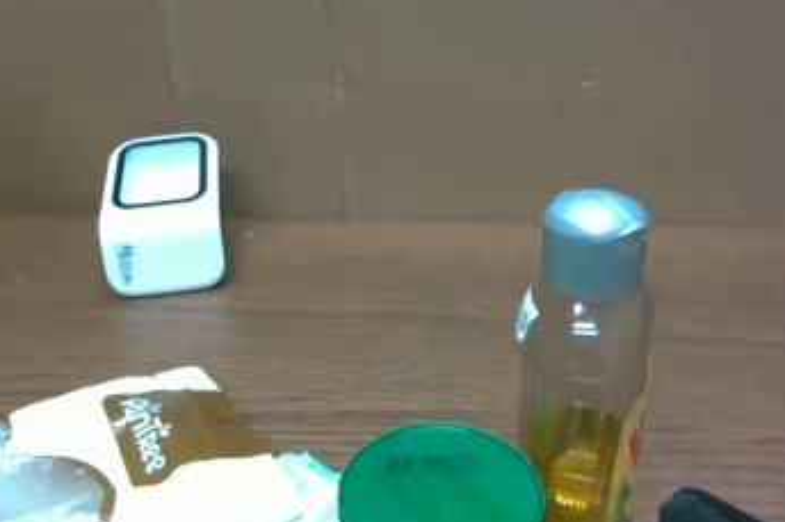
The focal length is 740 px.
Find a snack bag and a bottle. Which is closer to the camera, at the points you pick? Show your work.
Snack bag: pixel (76, 495), depth ≈ 32.2 cm
Bottle: pixel (585, 322), depth ≈ 22.8 cm
Compare the depths: 22.8 < 32.2
Closer to the camera: bottle
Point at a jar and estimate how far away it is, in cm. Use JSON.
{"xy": [441, 498], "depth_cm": 22.8}
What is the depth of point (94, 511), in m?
0.32
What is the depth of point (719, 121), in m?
0.54
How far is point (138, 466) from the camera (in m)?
0.34
